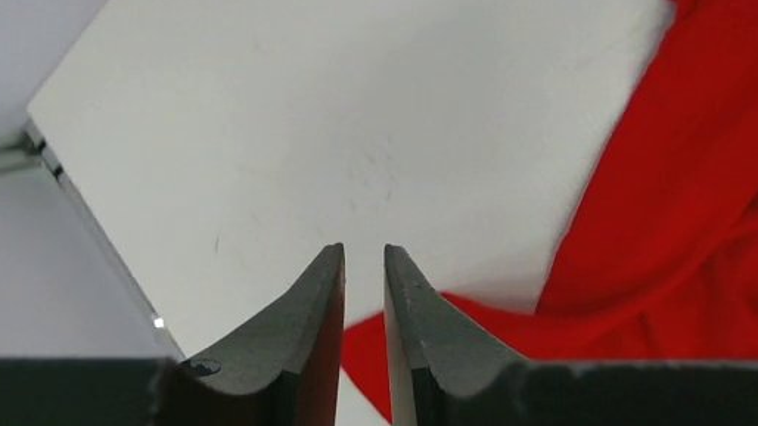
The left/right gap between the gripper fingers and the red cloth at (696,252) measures 183 mm right.
